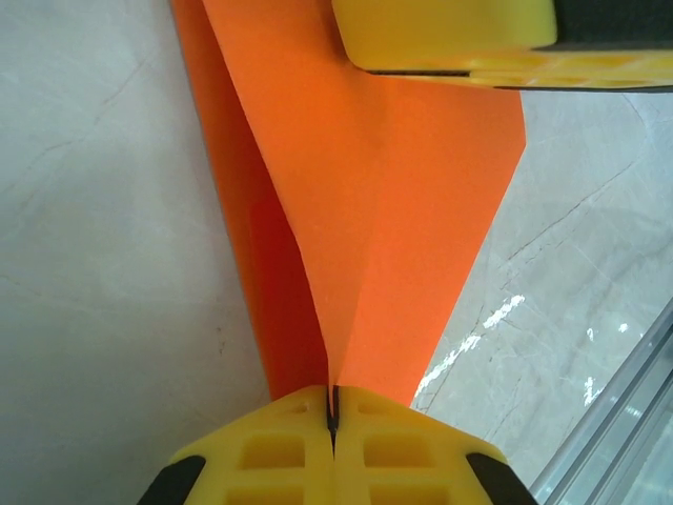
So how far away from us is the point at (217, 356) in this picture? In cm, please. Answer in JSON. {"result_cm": 8.3}
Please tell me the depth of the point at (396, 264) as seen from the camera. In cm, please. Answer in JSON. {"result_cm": 10.6}
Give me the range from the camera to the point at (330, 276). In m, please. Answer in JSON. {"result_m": 0.095}
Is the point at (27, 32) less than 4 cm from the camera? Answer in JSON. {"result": false}
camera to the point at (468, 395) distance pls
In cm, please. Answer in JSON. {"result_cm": 13.2}
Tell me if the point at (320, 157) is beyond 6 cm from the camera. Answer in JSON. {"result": true}
